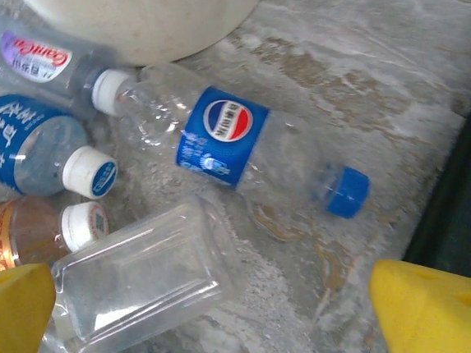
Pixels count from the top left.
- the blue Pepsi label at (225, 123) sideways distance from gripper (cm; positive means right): +0.9
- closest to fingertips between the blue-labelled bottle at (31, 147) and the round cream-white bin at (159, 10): blue-labelled bottle
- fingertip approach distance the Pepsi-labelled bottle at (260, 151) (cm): 9.3
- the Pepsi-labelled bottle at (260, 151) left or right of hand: right
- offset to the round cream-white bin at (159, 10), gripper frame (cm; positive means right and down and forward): -3.3, -6.9, +16.2
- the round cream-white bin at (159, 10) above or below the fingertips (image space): above
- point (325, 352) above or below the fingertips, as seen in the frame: below
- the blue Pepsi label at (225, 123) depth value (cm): 18.2
